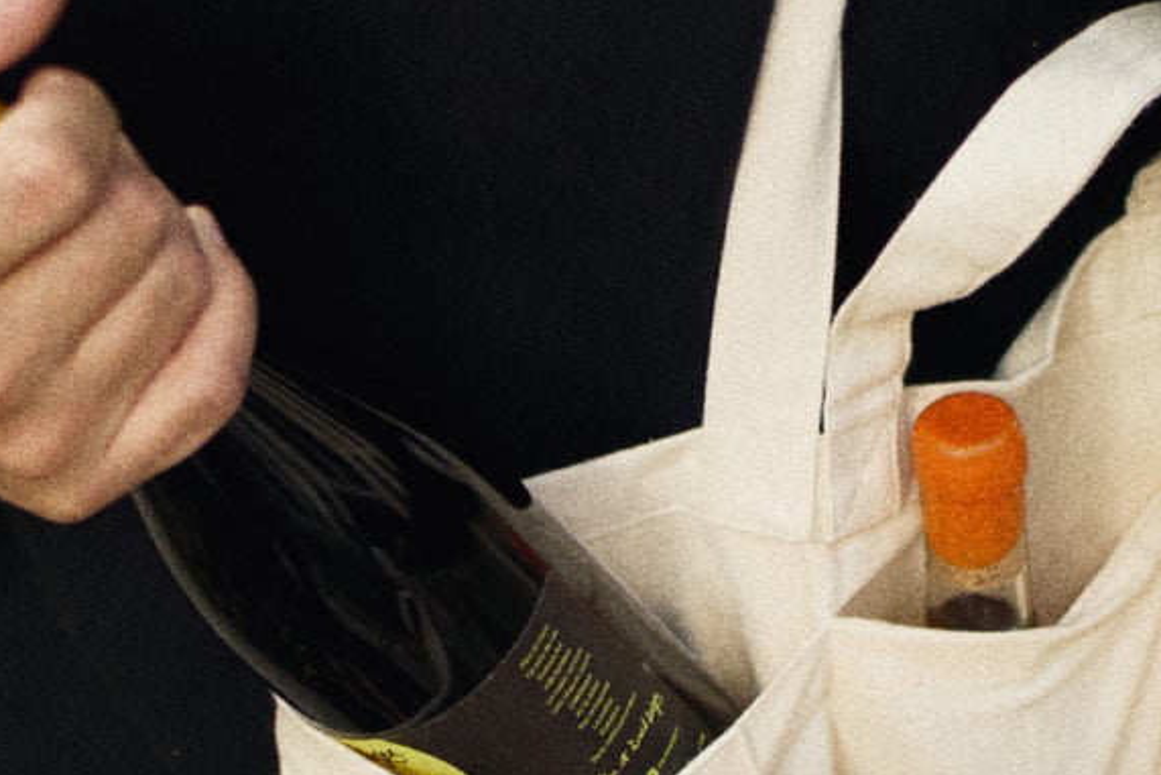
Q: From this vantage point, how far off is the bottle with orange cap @ 972,511?
A: ~104.2 centimetres
Q: How far is the surface at 403,405 from me, looking through this camera?
A: ~112.1 centimetres
Q: Estimate depth: the wine bottle @ 403,590.
A: ~112.4 centimetres
Q: is the camera less than 50 centimetres away from the surface at 586,588
A: nope
